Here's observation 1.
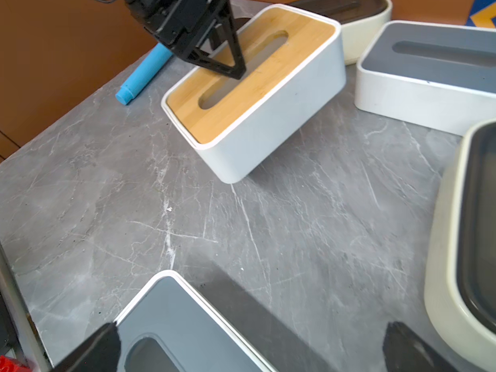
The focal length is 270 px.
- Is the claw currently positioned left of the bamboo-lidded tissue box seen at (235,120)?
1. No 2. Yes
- 1
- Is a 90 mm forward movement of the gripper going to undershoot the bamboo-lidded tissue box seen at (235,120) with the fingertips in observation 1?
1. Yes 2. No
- 1
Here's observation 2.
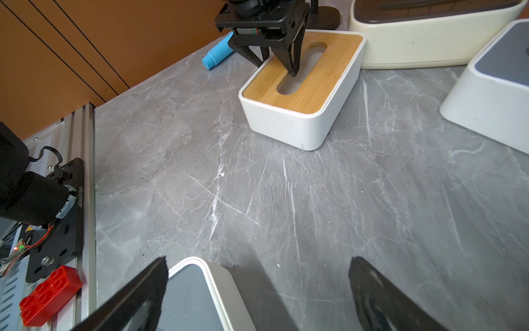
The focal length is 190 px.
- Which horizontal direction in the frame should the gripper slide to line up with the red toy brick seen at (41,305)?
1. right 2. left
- 2
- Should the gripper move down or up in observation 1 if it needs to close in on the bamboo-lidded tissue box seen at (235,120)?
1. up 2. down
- 1
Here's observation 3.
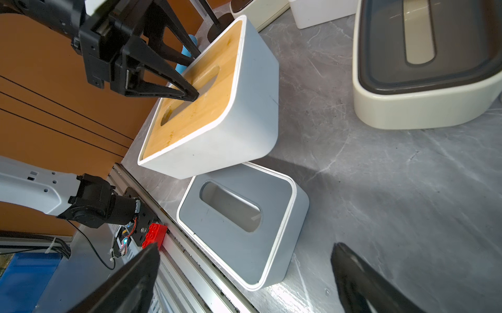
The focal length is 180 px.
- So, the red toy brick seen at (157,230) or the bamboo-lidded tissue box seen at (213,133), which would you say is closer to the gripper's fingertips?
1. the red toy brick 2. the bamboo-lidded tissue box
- 2
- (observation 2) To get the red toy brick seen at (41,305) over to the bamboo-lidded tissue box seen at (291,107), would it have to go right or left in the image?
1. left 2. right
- 2
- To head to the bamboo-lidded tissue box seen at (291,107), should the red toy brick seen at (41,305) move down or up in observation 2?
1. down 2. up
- 2
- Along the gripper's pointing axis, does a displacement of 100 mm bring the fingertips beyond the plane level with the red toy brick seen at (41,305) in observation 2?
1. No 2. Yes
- 2
